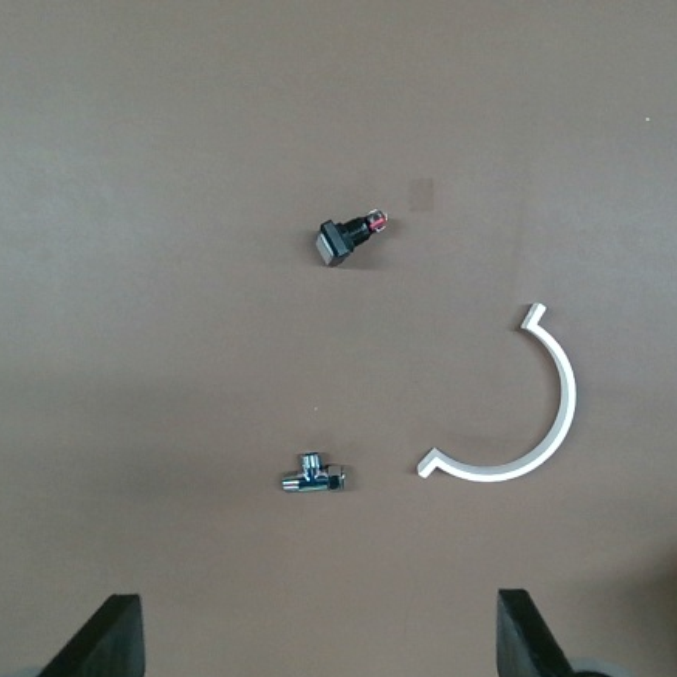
the white curved strip at (527, 463) from gripper fingertips ... 43cm
the small dark component at (336, 239) forward offset from the jaw tips along the gripper's pointing direction ... 37cm
